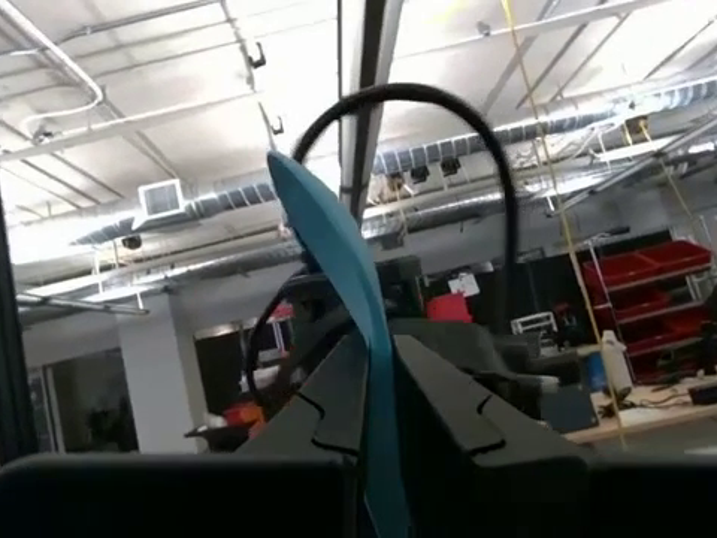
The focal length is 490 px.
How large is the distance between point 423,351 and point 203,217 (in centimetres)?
430.2

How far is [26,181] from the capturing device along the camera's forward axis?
11.190 ft

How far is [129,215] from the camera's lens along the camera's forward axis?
3.948m

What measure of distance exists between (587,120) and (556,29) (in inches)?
48.91

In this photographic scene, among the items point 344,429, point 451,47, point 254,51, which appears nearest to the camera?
point 344,429

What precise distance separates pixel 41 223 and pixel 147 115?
1698mm

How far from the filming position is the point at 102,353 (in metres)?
4.917

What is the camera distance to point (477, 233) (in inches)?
200.35

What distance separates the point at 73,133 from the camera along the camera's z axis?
293.5 centimetres

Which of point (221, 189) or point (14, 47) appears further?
point (221, 189)

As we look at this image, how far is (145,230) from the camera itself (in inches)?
161.61

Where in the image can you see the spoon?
[326,239]

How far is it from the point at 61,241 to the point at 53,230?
0.366ft

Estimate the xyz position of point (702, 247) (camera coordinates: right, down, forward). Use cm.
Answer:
(327.2, -20.4, 477.9)

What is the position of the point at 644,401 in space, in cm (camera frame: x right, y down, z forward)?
(129.7, 60.3, 226.0)

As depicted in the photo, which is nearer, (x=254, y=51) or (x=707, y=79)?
(x=254, y=51)

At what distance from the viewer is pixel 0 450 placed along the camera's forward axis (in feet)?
1.821

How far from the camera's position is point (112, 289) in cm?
474.8
